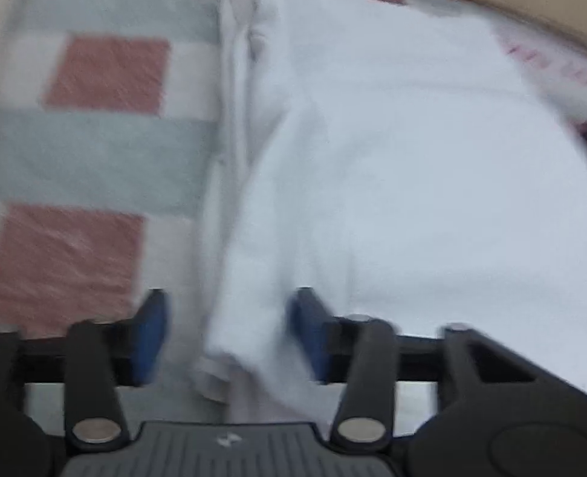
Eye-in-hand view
Operator: Of the two, the surface at x=53, y=109 and the surface at x=110, y=289, which one is farther back?
Robot: the surface at x=53, y=109
Operator: Which has more distance from the camera: the surface at x=296, y=407 or the surface at x=415, y=33?
Robot: the surface at x=415, y=33
Operator: How far from the camera would you say the surface at x=512, y=256 is?
Robot: 7.1in
Operator: How far into the scene is the surface at x=520, y=225, counting from the camera?
Robot: 7.6in
Operator: From the viewpoint of this shot, is the surface at x=333, y=193 under 4in away? Answer yes or no.
Robot: no
Operator: I'd like to know the distance between the surface at x=415, y=33 and the surface at x=512, y=256.
Robot: 7.2in
